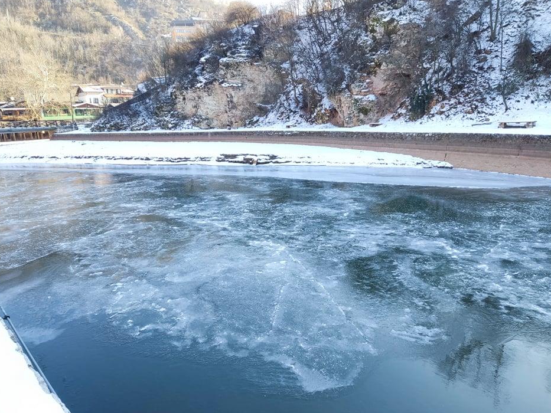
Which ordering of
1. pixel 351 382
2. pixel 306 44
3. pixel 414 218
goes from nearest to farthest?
1. pixel 351 382
2. pixel 414 218
3. pixel 306 44

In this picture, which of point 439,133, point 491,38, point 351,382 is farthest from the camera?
point 491,38

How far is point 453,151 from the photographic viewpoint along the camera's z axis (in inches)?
858

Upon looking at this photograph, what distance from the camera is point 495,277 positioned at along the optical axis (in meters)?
7.92

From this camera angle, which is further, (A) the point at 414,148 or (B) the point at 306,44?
(B) the point at 306,44

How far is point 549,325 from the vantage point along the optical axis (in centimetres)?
619

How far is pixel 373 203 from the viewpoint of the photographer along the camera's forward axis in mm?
14695

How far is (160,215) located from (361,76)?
22.8 m

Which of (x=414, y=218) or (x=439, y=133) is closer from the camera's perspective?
(x=414, y=218)

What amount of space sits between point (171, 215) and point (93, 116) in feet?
196

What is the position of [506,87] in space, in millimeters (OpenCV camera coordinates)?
(14295, -7404, 24867)

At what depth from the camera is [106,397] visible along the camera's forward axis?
4.78 meters

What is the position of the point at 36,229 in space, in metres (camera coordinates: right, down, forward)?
(-7.22, 0.71, 12.15)

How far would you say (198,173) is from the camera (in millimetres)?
23922

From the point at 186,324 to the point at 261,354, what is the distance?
4.88ft

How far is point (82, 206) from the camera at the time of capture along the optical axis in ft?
50.4

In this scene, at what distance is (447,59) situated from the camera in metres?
28.5

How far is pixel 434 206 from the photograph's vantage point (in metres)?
14.0

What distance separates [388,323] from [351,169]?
17.2 meters

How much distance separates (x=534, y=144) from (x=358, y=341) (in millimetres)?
17470

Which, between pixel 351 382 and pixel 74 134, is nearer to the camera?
pixel 351 382

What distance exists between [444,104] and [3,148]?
41.5m

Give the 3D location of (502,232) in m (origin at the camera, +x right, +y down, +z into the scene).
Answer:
(6.11, 0.71, 10.80)
